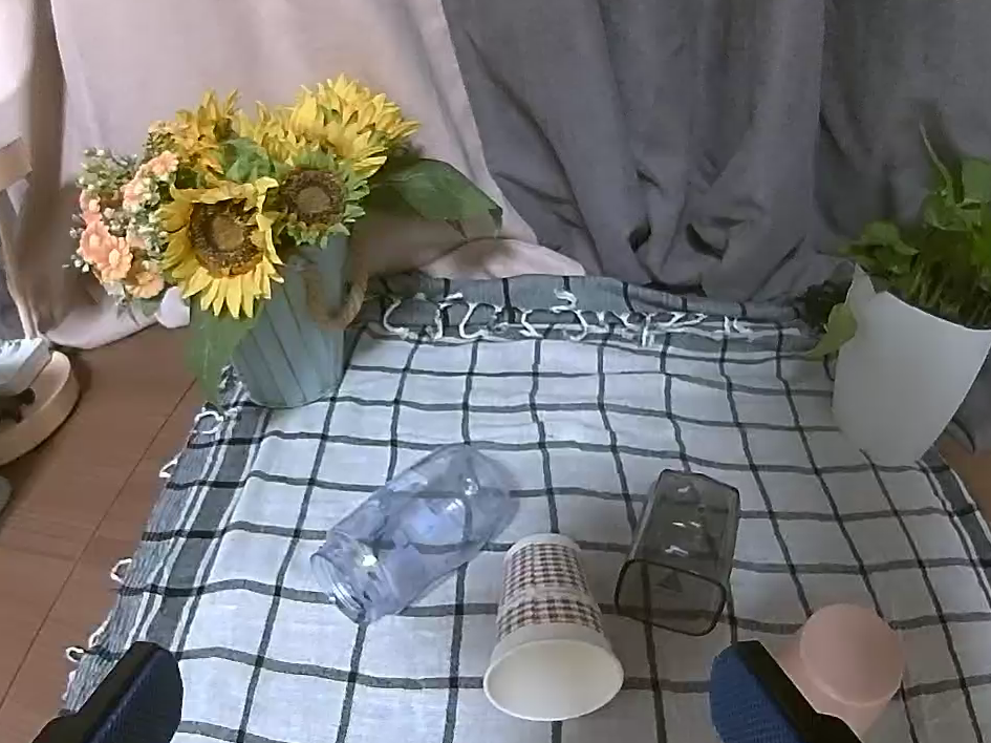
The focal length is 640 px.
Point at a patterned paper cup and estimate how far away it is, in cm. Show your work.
Position in the image: (552, 629)
Edges: (490, 651), (599, 609)
Apparent size = sqrt((599 - 490)^2 + (651 - 609)^2) = 117 px
Actual size: about 6.1 cm
Depth = focal length * actual size / apparent size = 640 * 6.1 / 117 = 33.4 cm
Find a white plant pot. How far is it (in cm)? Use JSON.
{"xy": [908, 376], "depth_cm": 41.0}
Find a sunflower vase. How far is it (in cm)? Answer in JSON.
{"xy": [284, 339], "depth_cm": 50.5}
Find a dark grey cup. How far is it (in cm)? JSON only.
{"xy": [676, 554], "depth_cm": 35.1}
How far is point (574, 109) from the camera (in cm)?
48.7
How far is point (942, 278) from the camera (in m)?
0.39
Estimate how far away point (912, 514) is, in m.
0.42
